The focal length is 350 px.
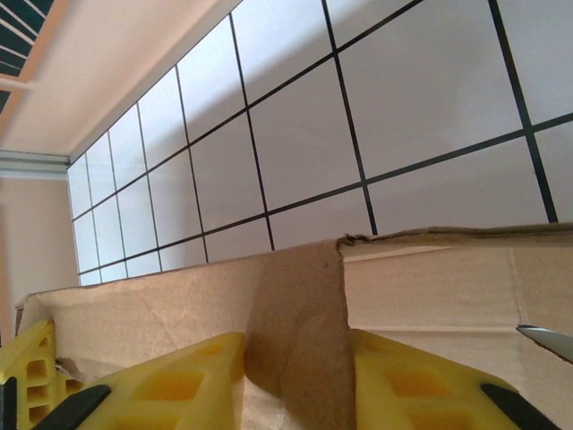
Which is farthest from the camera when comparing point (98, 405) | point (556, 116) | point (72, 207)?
point (72, 207)

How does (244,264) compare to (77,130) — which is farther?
(77,130)

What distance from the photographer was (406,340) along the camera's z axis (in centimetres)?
23.3

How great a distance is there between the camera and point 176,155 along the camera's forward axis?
1.338 ft

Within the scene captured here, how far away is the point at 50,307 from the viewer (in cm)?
20.9

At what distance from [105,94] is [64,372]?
423 millimetres

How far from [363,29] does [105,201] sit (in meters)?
0.470

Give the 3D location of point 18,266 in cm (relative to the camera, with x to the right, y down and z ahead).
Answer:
(-48.0, 8.6, 62.8)

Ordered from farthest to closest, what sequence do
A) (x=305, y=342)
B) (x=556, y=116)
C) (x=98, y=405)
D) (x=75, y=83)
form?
(x=75, y=83)
(x=556, y=116)
(x=305, y=342)
(x=98, y=405)

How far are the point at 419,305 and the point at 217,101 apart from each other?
0.872 ft

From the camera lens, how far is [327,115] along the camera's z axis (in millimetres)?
268

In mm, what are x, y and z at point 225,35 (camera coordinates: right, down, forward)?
(-60, -179, 343)

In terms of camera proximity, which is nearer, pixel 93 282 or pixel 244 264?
pixel 244 264

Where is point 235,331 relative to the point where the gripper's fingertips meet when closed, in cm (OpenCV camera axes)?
(-1.6, -0.4, 0.2)

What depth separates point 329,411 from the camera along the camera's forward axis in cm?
7.5

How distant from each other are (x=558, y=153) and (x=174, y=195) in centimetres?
36.0

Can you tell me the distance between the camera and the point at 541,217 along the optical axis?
0.181 metres

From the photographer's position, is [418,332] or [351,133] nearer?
[418,332]

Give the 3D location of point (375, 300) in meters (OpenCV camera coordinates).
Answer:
(0.062, 0.057, 0.247)

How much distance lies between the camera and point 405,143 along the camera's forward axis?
228 millimetres

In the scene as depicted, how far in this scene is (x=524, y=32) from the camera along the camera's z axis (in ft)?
0.601

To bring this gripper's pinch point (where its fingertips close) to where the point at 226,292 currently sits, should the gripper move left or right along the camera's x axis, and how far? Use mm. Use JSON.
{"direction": "left", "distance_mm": 19}

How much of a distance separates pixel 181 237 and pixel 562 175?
352 millimetres

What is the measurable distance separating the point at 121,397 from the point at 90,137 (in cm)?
62.2

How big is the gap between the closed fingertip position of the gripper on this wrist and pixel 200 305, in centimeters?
3.2

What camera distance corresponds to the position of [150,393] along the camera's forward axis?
0.068 m

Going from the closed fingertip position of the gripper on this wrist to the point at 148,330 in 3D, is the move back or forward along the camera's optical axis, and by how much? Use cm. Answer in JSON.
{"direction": "forward", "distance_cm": 3.9}
